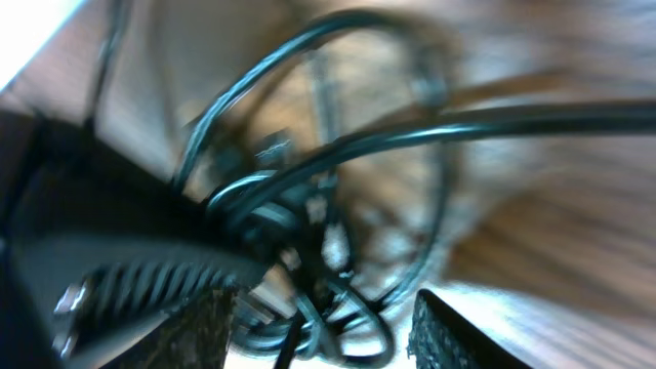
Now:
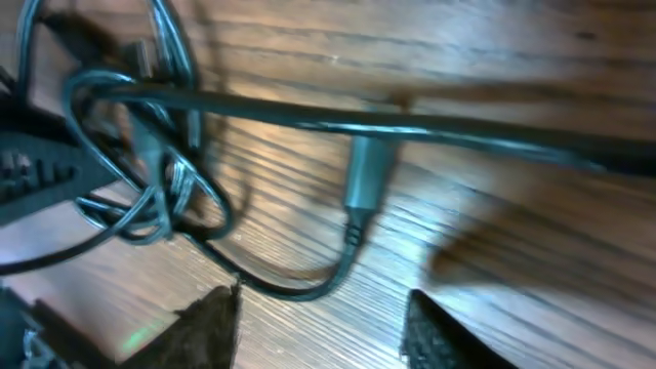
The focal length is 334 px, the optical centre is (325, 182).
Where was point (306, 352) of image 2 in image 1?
out of view
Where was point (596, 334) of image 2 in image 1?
out of view
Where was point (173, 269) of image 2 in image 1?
hidden
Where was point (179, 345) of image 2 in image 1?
on the gripper
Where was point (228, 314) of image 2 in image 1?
on the gripper
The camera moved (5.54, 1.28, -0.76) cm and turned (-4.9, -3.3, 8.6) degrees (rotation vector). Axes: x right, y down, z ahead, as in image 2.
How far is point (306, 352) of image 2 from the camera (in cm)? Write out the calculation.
In image 1: out of view, so can't triangulate
Estimated depth ≈ 15.5 cm
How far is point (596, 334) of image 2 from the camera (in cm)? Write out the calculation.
In image 1: out of view, so can't triangulate
Estimated depth ≈ 8.2 cm
